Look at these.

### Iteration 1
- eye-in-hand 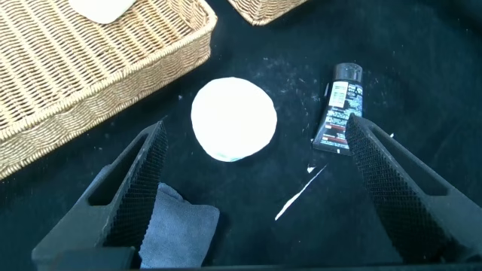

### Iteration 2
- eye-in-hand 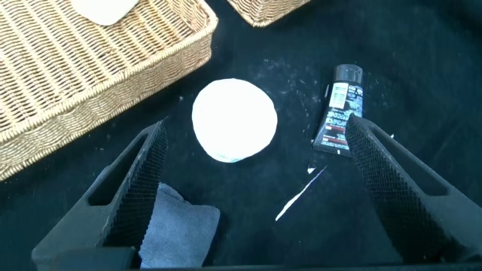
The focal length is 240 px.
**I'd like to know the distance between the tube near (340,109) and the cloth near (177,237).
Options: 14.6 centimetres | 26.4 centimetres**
26.4 centimetres

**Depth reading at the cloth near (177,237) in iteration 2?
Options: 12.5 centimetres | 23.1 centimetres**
23.1 centimetres

